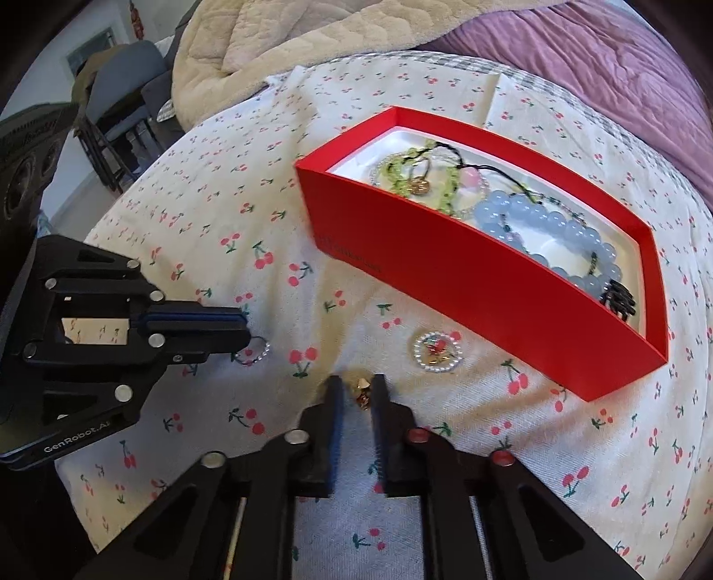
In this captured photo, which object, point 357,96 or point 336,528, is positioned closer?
point 336,528

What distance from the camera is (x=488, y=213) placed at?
0.353 ft

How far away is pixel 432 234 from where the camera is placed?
0.093 metres

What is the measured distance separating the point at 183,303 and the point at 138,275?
0.035 m

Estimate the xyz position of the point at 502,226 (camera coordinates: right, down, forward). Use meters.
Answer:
(0.064, -0.039, 0.105)

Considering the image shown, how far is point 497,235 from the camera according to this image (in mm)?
102

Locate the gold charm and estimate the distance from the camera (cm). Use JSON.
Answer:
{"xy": [361, 391], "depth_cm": 11.7}

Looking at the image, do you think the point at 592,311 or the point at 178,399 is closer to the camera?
the point at 592,311

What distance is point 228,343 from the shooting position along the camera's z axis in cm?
11.9

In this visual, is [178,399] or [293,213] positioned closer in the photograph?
[178,399]

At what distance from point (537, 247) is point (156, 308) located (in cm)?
17.0

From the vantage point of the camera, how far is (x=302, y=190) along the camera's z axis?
119mm

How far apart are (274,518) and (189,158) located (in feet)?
1.377

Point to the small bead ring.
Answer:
(255, 351)

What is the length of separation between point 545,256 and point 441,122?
10.0cm

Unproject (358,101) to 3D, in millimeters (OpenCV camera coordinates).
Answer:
(1, -244, 247)

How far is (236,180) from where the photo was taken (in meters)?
0.203

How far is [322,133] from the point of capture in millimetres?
197

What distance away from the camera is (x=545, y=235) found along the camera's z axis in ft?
0.347
